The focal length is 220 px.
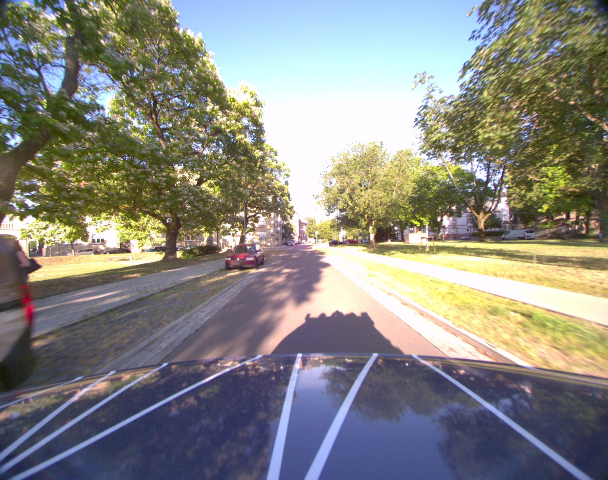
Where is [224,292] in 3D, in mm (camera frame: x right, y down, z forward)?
(-2697, 1753, 7419)

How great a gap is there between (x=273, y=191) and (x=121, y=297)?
98.9ft

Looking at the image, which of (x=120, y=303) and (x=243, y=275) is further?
(x=243, y=275)

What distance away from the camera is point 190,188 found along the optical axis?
12916mm

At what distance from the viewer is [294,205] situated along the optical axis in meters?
37.5

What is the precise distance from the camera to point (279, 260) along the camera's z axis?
19712mm

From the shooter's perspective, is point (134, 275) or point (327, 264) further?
point (327, 264)

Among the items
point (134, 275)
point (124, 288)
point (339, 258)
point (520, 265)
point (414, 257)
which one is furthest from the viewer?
point (339, 258)

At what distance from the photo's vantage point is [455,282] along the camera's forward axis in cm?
728

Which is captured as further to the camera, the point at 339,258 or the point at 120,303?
the point at 339,258

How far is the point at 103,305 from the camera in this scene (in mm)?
5812

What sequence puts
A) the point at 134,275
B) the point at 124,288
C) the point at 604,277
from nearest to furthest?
the point at 604,277
the point at 124,288
the point at 134,275

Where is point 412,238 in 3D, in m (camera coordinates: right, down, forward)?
(16.99, -0.29, 35.40)

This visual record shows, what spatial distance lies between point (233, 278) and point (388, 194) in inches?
742

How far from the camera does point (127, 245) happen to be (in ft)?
169

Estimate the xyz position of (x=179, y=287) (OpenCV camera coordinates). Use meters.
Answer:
(-4.56, 1.74, 8.05)

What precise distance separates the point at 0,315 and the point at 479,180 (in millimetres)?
40337

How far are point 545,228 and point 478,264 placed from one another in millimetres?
53808

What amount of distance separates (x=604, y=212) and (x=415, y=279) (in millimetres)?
21069

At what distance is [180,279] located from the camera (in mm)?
9487

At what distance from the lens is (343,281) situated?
8.63m

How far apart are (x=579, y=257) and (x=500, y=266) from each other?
19.7ft

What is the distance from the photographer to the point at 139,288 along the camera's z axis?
312 inches
